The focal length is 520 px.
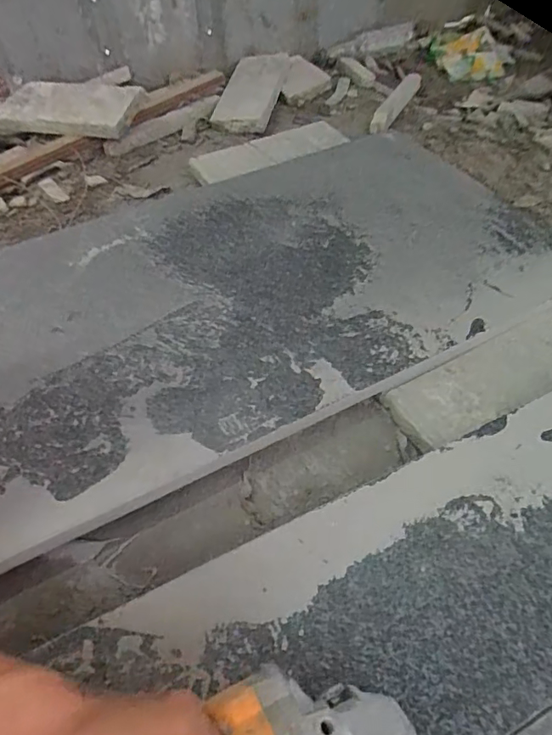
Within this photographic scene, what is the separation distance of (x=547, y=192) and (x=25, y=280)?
71.5 cm

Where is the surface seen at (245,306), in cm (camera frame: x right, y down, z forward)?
(-3.3, -6.4, 54.0)

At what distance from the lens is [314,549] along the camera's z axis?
376 millimetres

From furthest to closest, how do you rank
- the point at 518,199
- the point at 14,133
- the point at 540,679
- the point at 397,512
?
the point at 14,133, the point at 518,199, the point at 397,512, the point at 540,679

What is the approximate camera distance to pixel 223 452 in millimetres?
430

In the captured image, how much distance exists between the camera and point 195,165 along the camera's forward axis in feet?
2.59

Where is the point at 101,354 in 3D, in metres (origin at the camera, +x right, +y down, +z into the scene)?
(-0.173, -0.013, 0.510)

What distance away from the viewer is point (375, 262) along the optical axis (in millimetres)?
577

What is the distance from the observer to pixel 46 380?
0.49 metres

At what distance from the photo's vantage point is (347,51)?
3.543 feet

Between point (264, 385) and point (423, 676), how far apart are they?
25.5 centimetres

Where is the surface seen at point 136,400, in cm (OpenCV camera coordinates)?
(-12.7, 3.0, 46.9)

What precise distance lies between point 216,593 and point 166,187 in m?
0.63

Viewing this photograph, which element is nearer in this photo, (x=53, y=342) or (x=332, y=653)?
(x=332, y=653)

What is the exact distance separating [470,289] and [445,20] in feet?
3.34

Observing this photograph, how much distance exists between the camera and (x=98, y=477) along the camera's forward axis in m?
0.42

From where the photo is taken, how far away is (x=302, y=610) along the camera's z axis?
350mm

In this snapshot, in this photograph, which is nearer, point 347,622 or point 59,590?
point 347,622

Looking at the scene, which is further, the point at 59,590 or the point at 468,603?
the point at 59,590

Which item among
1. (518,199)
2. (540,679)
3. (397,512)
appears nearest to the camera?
(540,679)

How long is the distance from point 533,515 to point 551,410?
0.338 ft

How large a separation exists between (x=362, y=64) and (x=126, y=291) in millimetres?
800

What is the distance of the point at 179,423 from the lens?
45.2 cm
